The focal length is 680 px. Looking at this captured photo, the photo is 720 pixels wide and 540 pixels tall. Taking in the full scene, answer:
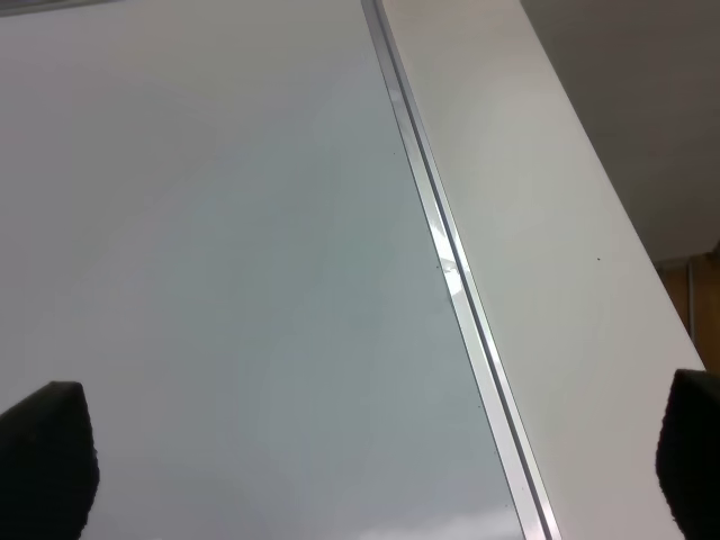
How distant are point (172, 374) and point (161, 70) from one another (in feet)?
0.942

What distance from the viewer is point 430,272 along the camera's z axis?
438mm

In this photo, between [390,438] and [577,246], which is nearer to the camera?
[390,438]

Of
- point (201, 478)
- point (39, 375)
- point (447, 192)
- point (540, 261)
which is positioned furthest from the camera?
point (447, 192)

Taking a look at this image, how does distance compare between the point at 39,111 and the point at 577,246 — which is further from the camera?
the point at 39,111

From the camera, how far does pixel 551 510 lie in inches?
13.67

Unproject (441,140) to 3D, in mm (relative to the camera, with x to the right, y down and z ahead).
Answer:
(59, -99, 516)

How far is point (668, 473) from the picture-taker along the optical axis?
119 millimetres

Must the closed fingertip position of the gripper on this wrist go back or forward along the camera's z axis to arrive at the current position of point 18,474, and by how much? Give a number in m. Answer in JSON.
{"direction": "back", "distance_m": 0.024}

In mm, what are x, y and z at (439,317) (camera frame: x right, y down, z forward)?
(47, 29, 417)

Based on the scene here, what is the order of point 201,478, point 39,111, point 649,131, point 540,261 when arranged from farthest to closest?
1. point 649,131
2. point 39,111
3. point 540,261
4. point 201,478

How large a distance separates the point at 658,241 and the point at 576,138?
2.623 ft

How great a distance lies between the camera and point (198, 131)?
0.519 m

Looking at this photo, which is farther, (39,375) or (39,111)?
(39,111)

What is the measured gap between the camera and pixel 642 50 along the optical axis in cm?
83.4

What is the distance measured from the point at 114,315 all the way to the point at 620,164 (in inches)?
32.69

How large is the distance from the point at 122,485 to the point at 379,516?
0.433ft

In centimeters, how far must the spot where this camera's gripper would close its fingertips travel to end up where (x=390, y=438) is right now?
25.6

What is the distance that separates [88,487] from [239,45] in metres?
0.525

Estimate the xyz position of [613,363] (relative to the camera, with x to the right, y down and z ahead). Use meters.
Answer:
(0.145, 0.054, 0.398)

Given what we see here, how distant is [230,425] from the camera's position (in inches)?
14.68

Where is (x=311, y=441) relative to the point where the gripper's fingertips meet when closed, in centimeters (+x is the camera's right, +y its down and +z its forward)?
(-3.0, 6.1, 24.7)

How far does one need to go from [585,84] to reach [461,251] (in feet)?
1.732

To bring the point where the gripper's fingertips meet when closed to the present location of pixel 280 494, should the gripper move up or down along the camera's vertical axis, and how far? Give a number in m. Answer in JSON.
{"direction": "down", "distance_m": 0.084}

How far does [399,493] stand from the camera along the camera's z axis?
1.150ft

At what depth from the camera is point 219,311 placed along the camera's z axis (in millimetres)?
419

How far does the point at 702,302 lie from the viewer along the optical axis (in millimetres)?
1300
